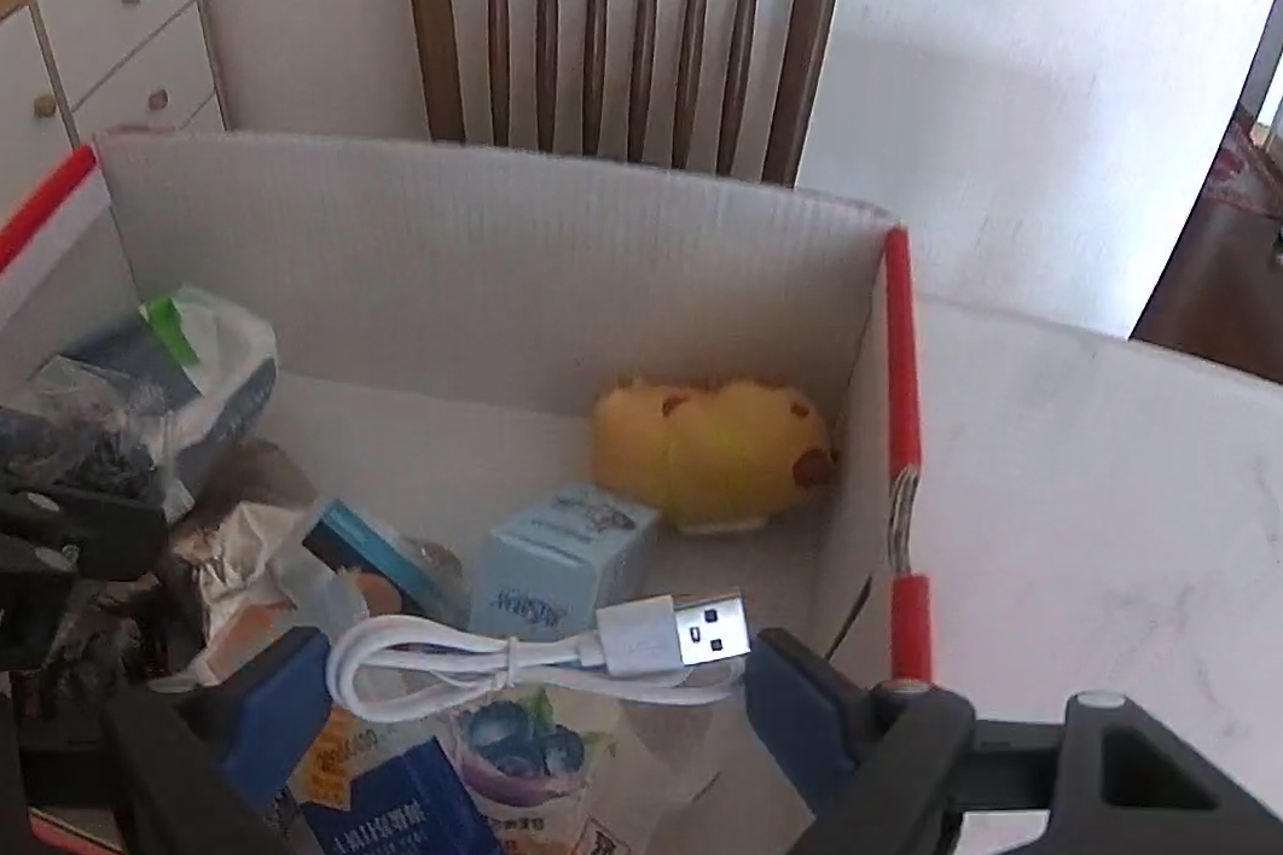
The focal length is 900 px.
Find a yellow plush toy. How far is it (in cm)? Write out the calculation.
Location: (733, 455)
Edge pixels: (592, 458), (831, 453)
Span in the image = sqrt((831 - 592)^2 + (458 - 453)^2) = 239 px
Actual span ≈ 7.4 cm
Distance from the camera = focal length * actual span / span in the image = 900 * 7.4 / 239 = 27.9 cm
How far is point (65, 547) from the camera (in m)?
0.138
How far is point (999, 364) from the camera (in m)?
0.350
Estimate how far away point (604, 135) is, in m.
1.004
